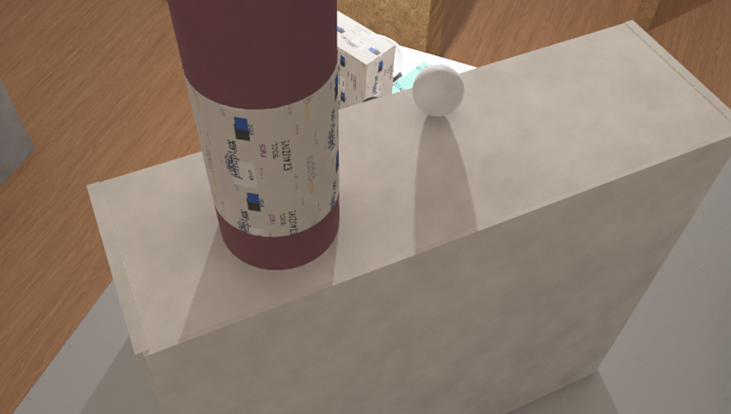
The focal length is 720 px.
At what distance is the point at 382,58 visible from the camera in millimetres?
903

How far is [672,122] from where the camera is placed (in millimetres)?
603

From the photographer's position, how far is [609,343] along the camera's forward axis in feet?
2.917

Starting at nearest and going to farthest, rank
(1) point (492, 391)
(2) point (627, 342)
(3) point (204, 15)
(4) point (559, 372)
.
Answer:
1. (3) point (204, 15)
2. (1) point (492, 391)
3. (4) point (559, 372)
4. (2) point (627, 342)

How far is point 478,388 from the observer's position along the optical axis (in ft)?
2.619

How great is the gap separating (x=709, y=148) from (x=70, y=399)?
0.797 meters

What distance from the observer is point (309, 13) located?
349 mm

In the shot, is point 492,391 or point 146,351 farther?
point 492,391

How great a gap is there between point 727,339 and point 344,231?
71.8cm

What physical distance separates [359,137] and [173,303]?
201 millimetres

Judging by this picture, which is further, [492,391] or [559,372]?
[559,372]

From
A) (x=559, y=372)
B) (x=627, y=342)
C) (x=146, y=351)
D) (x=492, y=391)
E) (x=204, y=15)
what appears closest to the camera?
(x=204, y=15)

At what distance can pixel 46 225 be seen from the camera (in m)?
2.052

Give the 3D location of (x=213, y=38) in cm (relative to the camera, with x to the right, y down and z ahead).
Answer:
(-7.4, -8.2, 34.7)

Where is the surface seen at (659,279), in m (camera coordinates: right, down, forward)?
(0.432, 0.107, 1.052)

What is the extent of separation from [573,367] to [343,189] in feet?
1.629

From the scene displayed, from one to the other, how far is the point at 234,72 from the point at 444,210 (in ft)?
0.750

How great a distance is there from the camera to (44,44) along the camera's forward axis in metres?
2.545

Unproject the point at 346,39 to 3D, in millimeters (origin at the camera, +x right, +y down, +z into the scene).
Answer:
(-24, -214, 915)

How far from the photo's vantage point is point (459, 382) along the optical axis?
75.5cm

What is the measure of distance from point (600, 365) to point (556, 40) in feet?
6.186

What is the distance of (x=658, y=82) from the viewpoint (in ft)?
2.078

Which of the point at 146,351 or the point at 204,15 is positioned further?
the point at 146,351
